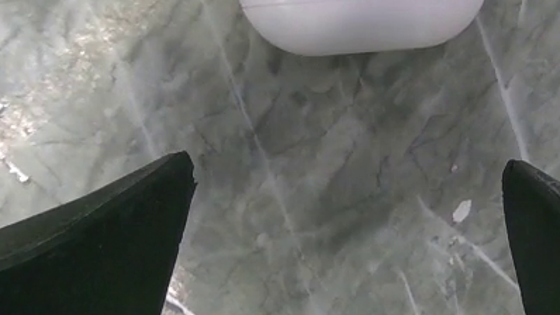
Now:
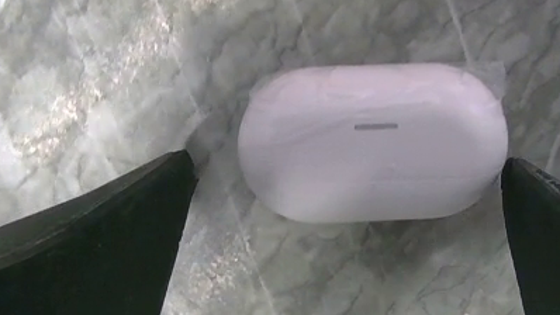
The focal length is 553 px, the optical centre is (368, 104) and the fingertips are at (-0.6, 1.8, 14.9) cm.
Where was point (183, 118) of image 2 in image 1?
out of view
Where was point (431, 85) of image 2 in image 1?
out of view
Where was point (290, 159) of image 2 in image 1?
out of view
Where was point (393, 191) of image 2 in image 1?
[390, 13]
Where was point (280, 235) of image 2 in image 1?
[274, 90]
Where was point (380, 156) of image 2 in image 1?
out of view
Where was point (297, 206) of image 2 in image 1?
[297, 29]
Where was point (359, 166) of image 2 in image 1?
out of view
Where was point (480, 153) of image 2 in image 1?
out of view
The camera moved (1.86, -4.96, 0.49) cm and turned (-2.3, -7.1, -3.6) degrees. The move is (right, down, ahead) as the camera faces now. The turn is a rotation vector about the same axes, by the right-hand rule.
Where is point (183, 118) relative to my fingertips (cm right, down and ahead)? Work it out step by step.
In image 1: out of view, so can't triangulate
Depth by eye ≈ 15.0 cm
Right of the camera = (x − centre x) × depth / focal length = (183 − 368) × 15.0 / 553 = -5.0 cm
Down from the camera = (y − centre y) × depth / focal length = (118 − 104) × 15.0 / 553 = 0.4 cm
Offset = (right, down, depth) − fingertips = (-5.0, 0.4, 15.0) − (-0.6, 1.8, 14.9) = (-4.4, -1.4, 0.1) cm
If I closed now, would that point be between the fingertips? maybe
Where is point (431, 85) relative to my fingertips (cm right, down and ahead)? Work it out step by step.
In image 1: out of view, so can't triangulate
Depth by eye ≈ 13.2 cm
Right of the camera = (x − centre x) × depth / focal length = (431 − 368) × 13.2 / 553 = 1.5 cm
Down from the camera = (y − centre y) × depth / focal length = (85 − 104) × 13.2 / 553 = -0.5 cm
Offset = (right, down, depth) − fingertips = (1.5, -0.5, 13.2) − (-0.6, 1.8, 14.9) = (2.1, -2.3, -1.7) cm
If I closed now, would that point be between the fingertips? no
